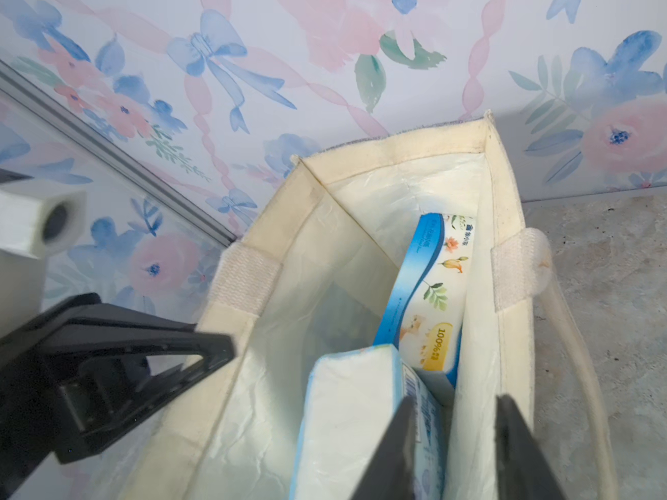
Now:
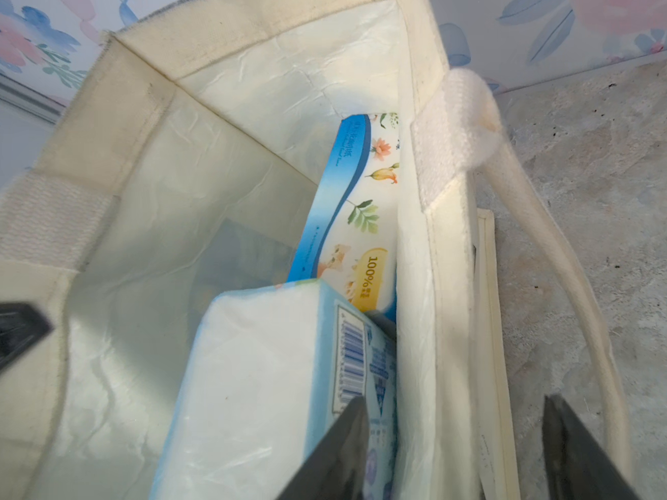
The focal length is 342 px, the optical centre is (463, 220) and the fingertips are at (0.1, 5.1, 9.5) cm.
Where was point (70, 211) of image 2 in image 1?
[257, 272]
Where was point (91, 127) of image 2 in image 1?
[275, 216]
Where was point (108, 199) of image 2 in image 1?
[277, 266]
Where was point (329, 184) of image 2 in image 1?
[410, 266]
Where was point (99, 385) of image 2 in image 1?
[249, 405]
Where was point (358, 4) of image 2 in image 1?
[457, 152]
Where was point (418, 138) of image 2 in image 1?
[496, 261]
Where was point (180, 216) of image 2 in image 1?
[311, 279]
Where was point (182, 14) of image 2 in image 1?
[345, 150]
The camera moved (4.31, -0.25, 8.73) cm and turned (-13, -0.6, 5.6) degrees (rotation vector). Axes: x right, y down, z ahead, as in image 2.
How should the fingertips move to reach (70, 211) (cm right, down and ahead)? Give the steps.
In image 1: (257, 272)
Lens distortion: small
Without the rotation = (257, 272) rotated by (13, 0.6, -5.6) degrees = (267, 213)
Disparity in x = 267 - 70 = 197 px
Pixels from centre = 267 - 463 = -196 px
Depth = (focal length * move right - pixels from centre * move ahead) / disparity = (342 * 4.31 - (-196) * 8.73) / 197 = (1474.02 - (-1711.08)) / 197 = 3185.1 / 197 = 16.2 cm
Right of the camera = (x - centre x) * depth / focal length = (70 - 463) * 16.2 / 342 = -18.6 cm
Down from the camera = (y - centre y) * depth / focal length = (211 - 220) * 16.2 / 342 = -0.4 cm
From the fingertips = (right, down, depth) - fingertips = (-18.6, -0.4, 16.2) - (0.1, 5.1, 9.5) = (-18.7, -5.5, 6.7) cm
If I closed now, would that point be between the fingertips? no
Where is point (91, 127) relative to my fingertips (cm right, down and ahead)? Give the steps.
In image 1: (275, 216)
Lens distortion: small
Without the rotation = (275, 216) rotated by (13, 0.6, -5.6) degrees = (272, 156)
Disparity in x = 272 - 91 = 181 px
Pixels from centre = 272 - 463 = -191 px
Depth = (focal length * move right - pixels from centre * move ahead) / disparity = (342 * 4.31 - (-191) * 8.73) / 181 = (1474.02 - (-1667.43)) / 181 = 3141.45 / 181 = 17.4 cm
Right of the camera: about -19.0 cm
Down from the camera: about -4.4 cm
From the fingertips = (right, down, depth) - fingertips = (-19.0, -4.4, 17.4) - (0.1, 5.1, 9.5) = (-19.1, -9.5, 7.9) cm
If I closed now, would that point be between the fingertips? no
